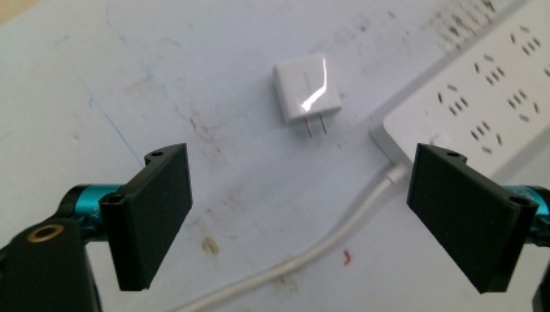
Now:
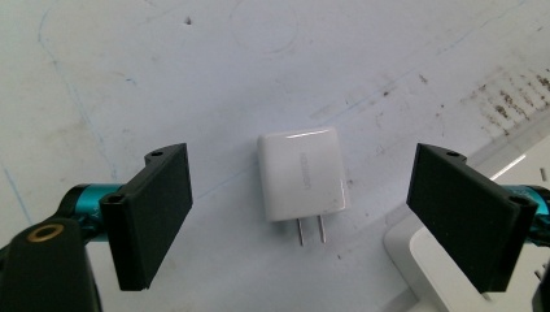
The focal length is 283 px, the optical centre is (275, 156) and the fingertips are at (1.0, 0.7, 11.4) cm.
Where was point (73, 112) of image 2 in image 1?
[141, 70]
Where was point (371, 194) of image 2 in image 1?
[358, 102]
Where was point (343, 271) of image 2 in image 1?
[342, 155]
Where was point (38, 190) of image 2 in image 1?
[128, 125]
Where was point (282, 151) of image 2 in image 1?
[291, 74]
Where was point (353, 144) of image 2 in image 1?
[342, 68]
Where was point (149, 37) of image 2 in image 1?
[184, 10]
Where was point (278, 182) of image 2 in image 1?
[290, 94]
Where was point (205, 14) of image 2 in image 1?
out of view
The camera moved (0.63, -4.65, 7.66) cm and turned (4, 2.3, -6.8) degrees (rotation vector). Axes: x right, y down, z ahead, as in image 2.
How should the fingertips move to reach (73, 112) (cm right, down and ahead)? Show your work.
In image 1: (141, 70)
Lens distortion: small
With the camera's turn undone = (141, 70) rotated by (-4, -2.3, 6.8) degrees = (140, 74)
Disparity in x = 140 − 73 = 67 px
Pixels from centre = 140 − 275 = -135 px
Depth = (focal length × move right − pixels from centre × move ahead) ÷ disparity = (283 × 0.63 − (-135) × 7.66) ÷ 67 = (178.29 − (-1034.1)) ÷ 67 = 1212.39 ÷ 67 = 18.1 cm
Right of the camera ≈ -13.1 cm
Down from the camera ≈ -2.8 cm
From the fingertips = (right, down, depth) − fingertips = (-13.1, -2.8, 18.1) − (1.0, 0.7, 11.4) = (-14.1, -3.5, 6.7) cm
Would the fingertips close on that exact spot? no
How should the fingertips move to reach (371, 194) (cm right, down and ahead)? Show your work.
In image 1: (358, 102)
Lens distortion: small
With the camera's turn undone = (358, 102) rotated by (-4, -2.3, 6.8) degrees = (350, 132)
Disparity in y = 132 − 194 = -62 px
Pixels from centre = 132 − 156 = -24 px
Depth = (focal length × move down − pixels from centre × move ahead) ÷ disparity = (283 × (-4.65) − (-24) × 7.66) ÷ (-62) = (-1315.95 − (-183.84)) ÷ (-62) = -1132.11 ÷ (-62) = 18.3 cm
Right of the camera = (x − centre x) × depth ÷ focal length = (371 − 275) × 18.3 ÷ 283 = 6.2 cm
Down from the camera = (y − centre y) × depth ÷ focal length = (194 − 156) × 18.3 ÷ 283 = 2.5 cm
From the fingertips = (right, down, depth) − fingertips = (6.2, 2.5, 18.3) − (1.0, 0.7, 11.4) = (5.2, 1.8, 6.9) cm
Would the fingertips close on that exact spot? no
